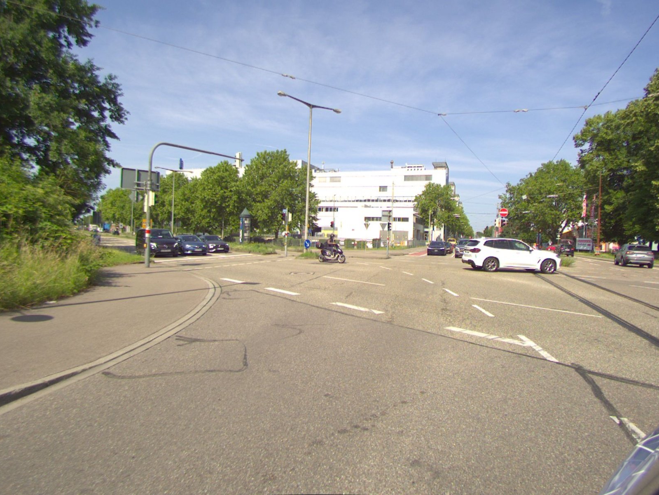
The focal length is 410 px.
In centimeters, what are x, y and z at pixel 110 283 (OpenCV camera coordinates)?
(-593, 93, 1095)

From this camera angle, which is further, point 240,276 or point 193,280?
point 240,276

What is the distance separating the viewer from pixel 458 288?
12.5m

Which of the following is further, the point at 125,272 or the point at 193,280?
the point at 125,272

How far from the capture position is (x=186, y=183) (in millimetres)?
75834

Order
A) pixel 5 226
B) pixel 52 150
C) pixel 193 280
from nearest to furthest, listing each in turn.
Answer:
pixel 5 226 → pixel 193 280 → pixel 52 150

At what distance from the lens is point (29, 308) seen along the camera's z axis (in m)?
7.08

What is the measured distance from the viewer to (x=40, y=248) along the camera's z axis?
30.1ft

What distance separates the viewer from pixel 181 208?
241ft

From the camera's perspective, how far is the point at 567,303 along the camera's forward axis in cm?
1011

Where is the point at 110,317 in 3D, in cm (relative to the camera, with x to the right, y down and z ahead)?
(-369, 113, 682)

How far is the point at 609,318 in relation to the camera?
827 cm

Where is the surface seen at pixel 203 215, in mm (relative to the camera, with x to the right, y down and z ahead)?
(-23455, -5724, 75183)

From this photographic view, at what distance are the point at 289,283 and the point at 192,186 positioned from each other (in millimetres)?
69248

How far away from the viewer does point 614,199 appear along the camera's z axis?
61.9 meters

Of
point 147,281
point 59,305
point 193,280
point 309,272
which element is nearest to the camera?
point 59,305

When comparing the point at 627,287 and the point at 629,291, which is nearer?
the point at 629,291

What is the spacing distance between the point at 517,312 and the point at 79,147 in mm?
27671

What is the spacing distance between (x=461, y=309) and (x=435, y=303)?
2.39 ft

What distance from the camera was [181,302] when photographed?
8689mm

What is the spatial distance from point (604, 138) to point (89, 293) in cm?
7441

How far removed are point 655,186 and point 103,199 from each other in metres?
54.4

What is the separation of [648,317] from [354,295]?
6159 millimetres
